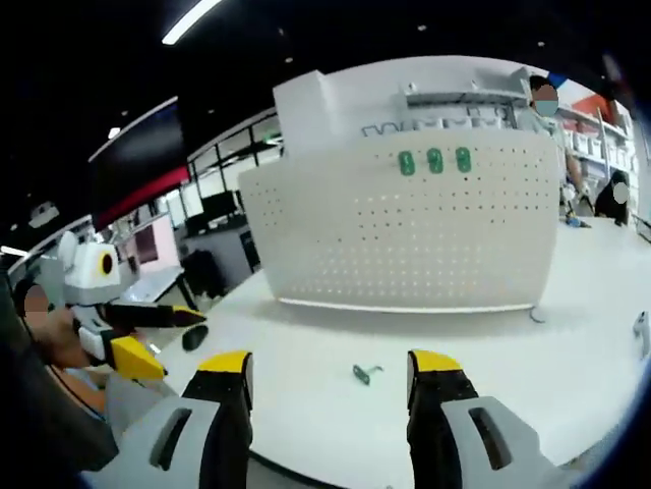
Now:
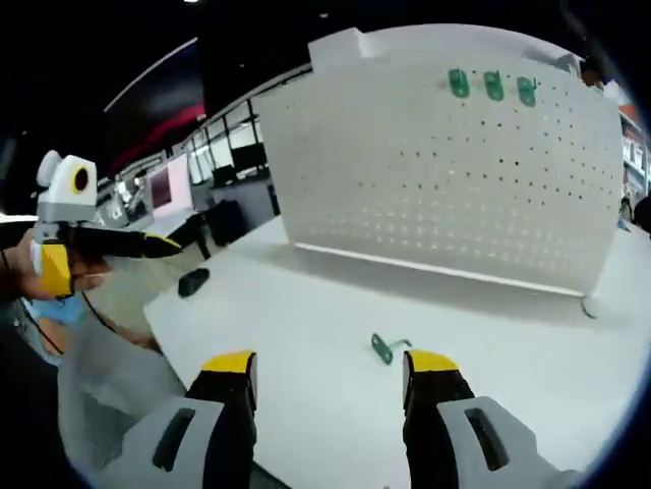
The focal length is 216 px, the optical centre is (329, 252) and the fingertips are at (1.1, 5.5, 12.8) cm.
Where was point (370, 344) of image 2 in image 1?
[352, 373]
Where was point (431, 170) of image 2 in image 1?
[389, 233]
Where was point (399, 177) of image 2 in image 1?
[363, 241]
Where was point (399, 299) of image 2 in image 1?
[373, 338]
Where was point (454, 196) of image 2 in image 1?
[412, 252]
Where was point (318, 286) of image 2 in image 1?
[303, 334]
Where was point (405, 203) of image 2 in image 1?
[370, 260]
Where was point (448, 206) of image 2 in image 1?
[407, 260]
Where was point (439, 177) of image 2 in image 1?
[397, 238]
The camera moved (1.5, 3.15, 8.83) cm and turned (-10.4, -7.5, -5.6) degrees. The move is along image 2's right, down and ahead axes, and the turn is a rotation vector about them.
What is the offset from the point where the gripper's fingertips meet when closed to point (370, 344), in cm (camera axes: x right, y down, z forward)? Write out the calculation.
Match in image 1: (352, 373)
Lens distortion: too large to triangulate
Depth by eye ~ 25.4 cm
Right of the camera ~ 5.2 cm
Down from the camera ~ 11.7 cm
Offset = (right, down, depth) - fingertips = (5.2, 11.7, 25.4) - (1.1, 5.5, 12.8) = (4.1, 6.2, 12.6) cm
Between the fingers? no
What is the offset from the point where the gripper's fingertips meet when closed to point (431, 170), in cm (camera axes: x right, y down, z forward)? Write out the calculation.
Match in image 1: (389, 233)
Lens distortion: too large to triangulate
Depth by eye ~ 27.7 cm
Right of the camera ~ 15.1 cm
Down from the camera ~ -12.1 cm
Offset = (right, down, depth) - fingertips = (15.1, -12.1, 27.7) - (1.1, 5.5, 12.8) = (14.0, -17.6, 14.9) cm
Between the fingers? no
